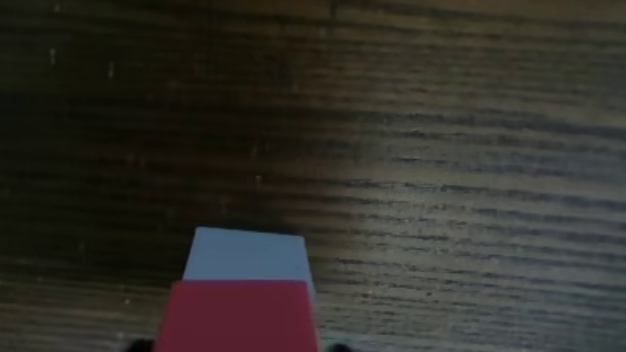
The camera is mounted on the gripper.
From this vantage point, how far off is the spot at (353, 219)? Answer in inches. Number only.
4.9
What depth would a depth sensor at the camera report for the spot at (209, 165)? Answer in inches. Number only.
4.6
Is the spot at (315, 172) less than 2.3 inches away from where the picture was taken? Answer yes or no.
no
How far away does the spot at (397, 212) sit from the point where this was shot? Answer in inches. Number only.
4.9
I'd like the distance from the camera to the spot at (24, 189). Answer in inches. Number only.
4.4
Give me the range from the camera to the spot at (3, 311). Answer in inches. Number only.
4.8
